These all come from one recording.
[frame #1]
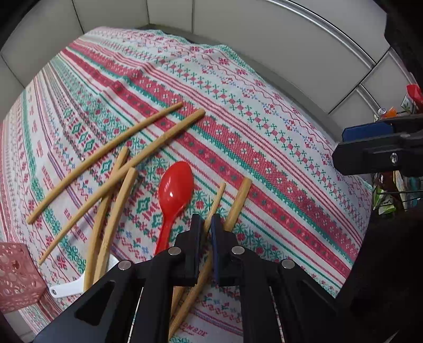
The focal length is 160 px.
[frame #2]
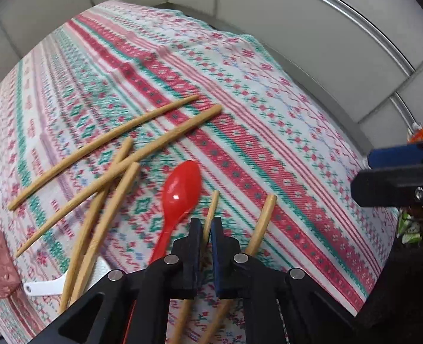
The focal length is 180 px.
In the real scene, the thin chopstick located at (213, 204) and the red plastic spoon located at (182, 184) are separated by 3 cm, point to point.
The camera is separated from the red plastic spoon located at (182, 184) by 13 cm.
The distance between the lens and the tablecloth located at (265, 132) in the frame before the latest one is 16 cm.
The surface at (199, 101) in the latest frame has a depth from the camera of 16 cm.
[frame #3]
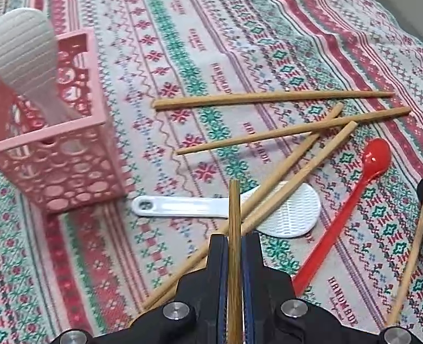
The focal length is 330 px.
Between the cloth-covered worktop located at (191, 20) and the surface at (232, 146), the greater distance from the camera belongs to the cloth-covered worktop located at (191, 20).
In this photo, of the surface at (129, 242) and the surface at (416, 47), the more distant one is the surface at (416, 47).
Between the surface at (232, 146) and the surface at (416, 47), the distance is 29 cm.
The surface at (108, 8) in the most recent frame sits 36 cm from the camera.
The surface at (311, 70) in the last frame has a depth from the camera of 31 cm.
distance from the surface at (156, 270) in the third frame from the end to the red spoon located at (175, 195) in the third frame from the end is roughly 7 cm
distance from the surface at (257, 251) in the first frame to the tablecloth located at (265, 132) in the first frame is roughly 12 cm
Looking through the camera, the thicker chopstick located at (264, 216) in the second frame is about 13 cm away.
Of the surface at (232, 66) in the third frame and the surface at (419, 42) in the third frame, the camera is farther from the surface at (419, 42) in the third frame.
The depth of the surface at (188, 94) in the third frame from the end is 16 cm.
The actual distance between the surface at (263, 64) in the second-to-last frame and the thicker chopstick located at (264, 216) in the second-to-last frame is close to 17 cm.
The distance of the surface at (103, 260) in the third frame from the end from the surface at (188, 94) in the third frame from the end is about 18 cm.
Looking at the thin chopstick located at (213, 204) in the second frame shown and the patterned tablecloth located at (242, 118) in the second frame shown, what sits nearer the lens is the thin chopstick.
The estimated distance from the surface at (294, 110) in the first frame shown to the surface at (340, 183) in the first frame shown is 11 cm.
